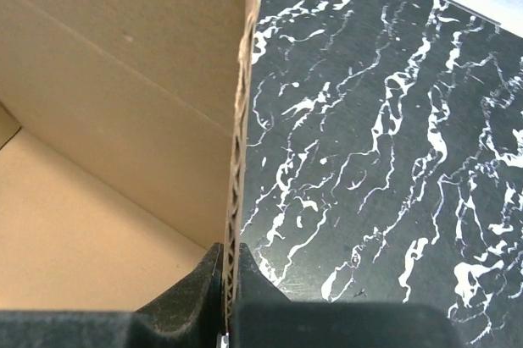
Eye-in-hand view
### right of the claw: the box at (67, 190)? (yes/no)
No.

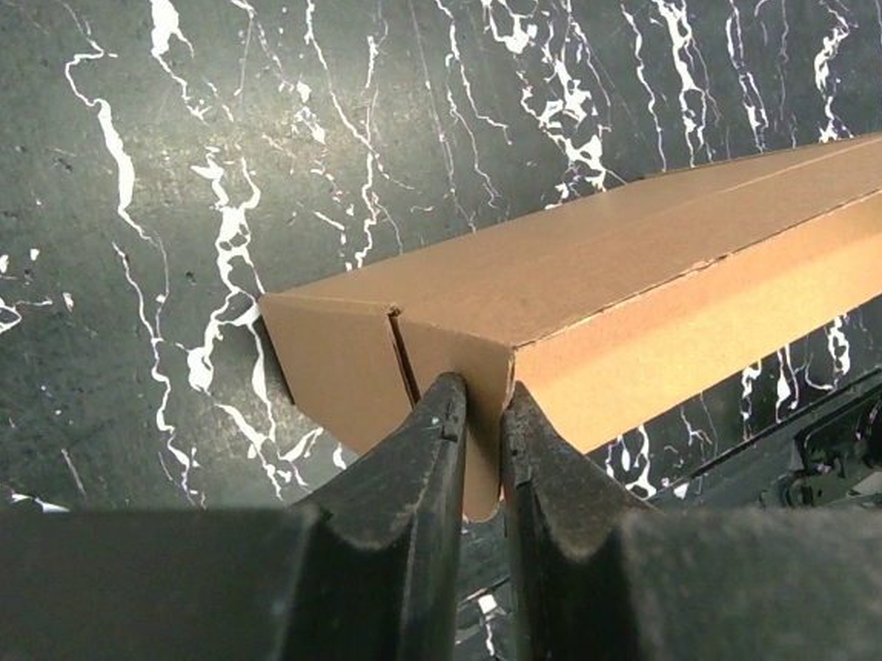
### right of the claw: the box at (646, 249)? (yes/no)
Yes.

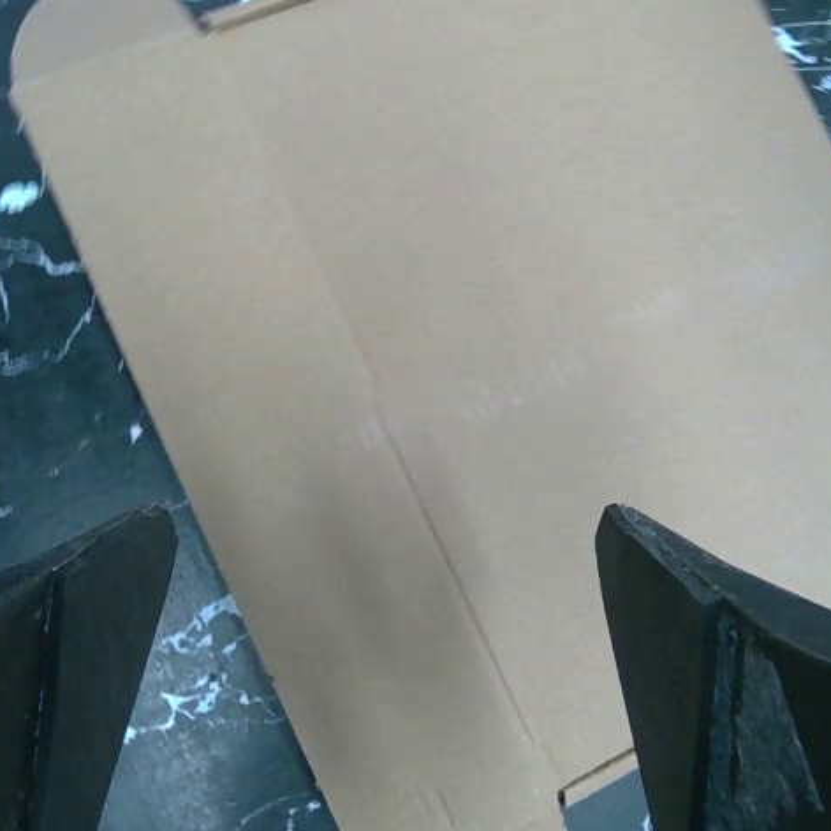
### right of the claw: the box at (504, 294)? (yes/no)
Yes.

